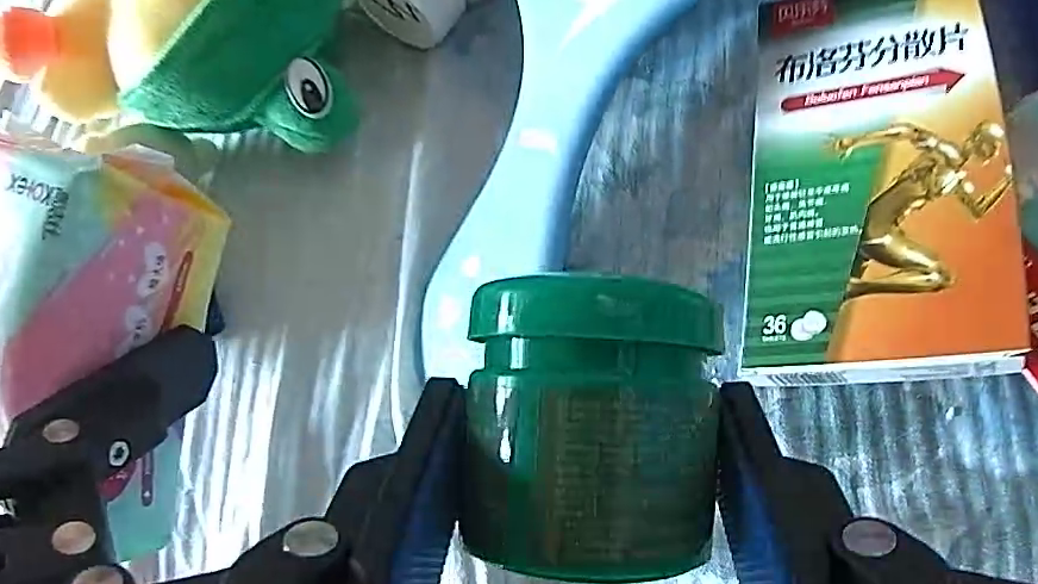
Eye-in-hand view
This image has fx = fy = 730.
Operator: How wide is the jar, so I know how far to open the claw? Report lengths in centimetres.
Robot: 3.7cm
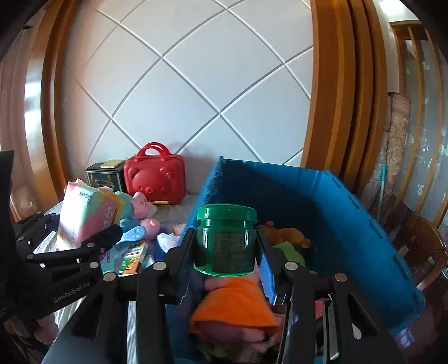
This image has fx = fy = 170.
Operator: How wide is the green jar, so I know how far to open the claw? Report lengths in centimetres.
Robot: 3.9cm
